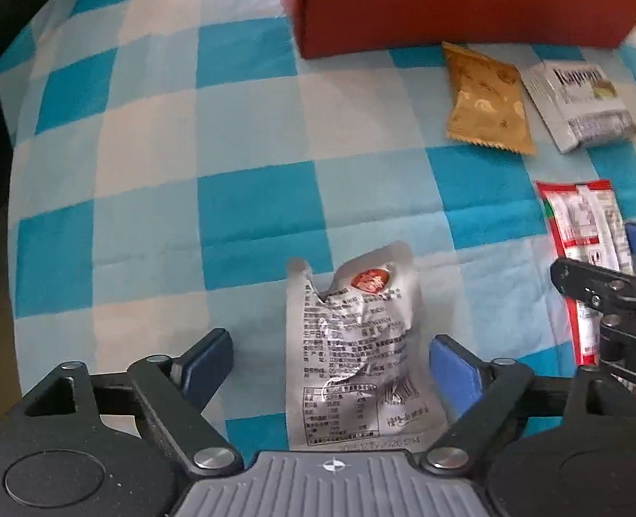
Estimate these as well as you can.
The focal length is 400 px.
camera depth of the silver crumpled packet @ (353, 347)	5.7 in
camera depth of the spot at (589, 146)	7.7 in
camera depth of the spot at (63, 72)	7.9 in
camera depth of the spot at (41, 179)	7.1 in
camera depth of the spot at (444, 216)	7.1 in
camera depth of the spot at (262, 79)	7.8 in
